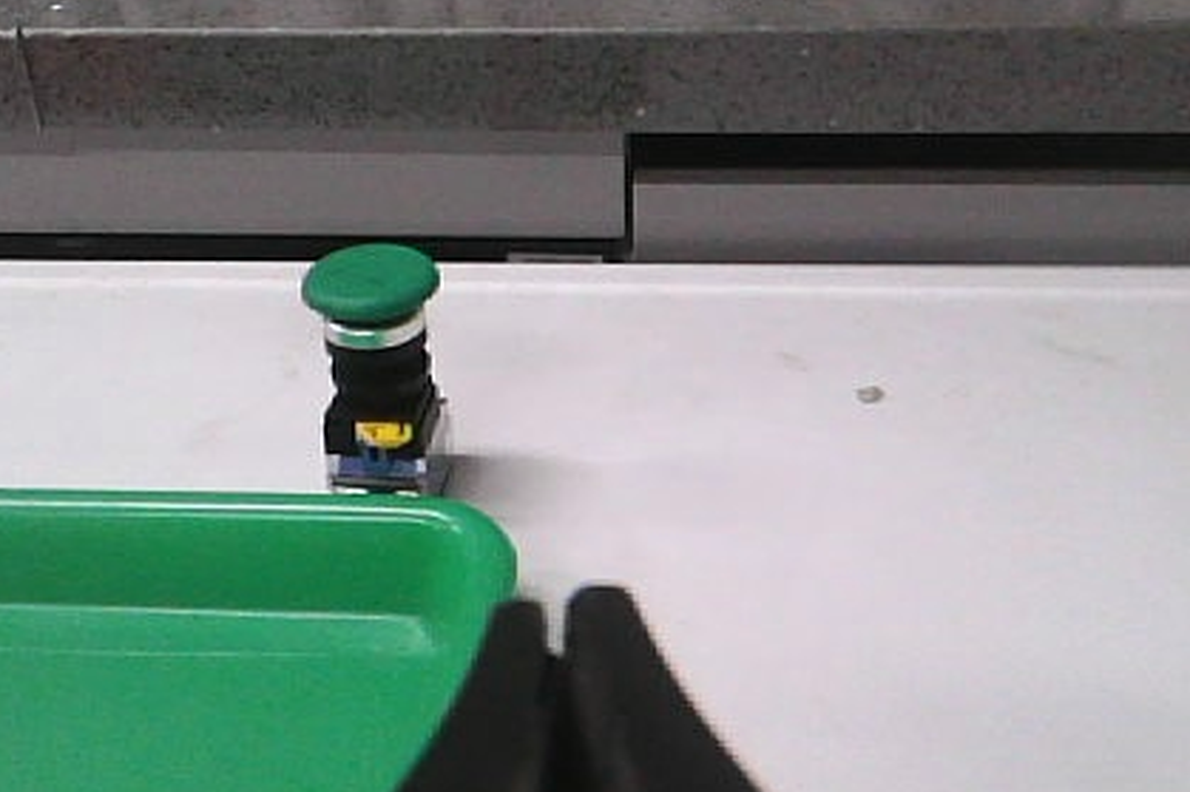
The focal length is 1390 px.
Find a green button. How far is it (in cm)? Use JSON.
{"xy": [376, 282], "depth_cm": 38.4}
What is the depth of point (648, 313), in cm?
51.8
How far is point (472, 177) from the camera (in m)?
0.552
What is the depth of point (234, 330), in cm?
51.9
